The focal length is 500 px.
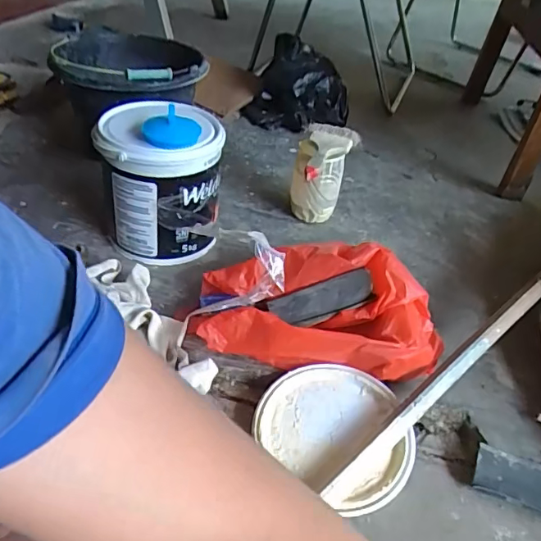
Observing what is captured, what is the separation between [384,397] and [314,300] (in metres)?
0.152

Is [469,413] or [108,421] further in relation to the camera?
[469,413]

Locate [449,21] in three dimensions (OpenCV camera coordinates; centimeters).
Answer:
(57.6, -80.0, 160.7)

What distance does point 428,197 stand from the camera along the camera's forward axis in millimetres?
1017

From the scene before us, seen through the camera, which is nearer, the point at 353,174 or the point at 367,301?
the point at 367,301

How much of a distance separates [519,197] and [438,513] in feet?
2.314

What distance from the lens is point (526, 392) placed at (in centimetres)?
64.0

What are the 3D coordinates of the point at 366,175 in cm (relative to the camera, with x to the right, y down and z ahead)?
(20.0, -19.8, 103.8)

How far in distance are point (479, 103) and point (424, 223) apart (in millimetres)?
613

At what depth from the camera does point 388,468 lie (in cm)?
53.3

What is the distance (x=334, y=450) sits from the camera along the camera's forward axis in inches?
21.86

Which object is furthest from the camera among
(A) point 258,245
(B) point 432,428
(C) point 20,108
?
(C) point 20,108

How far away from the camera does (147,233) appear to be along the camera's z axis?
0.734m

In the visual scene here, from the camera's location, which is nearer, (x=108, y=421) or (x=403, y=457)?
(x=108, y=421)

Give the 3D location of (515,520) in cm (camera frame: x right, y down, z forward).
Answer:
(25.6, 26.1, 52.2)

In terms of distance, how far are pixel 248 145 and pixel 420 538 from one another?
2.811 ft

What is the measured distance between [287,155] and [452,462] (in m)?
0.685

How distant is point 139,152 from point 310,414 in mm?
396

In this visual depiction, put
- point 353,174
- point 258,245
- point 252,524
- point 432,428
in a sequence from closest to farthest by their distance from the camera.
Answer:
1. point 252,524
2. point 432,428
3. point 258,245
4. point 353,174

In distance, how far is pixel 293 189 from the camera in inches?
34.00

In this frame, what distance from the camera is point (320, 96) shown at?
112.9 cm

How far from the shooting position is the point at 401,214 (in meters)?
0.933

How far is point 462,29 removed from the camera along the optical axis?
4.935 feet
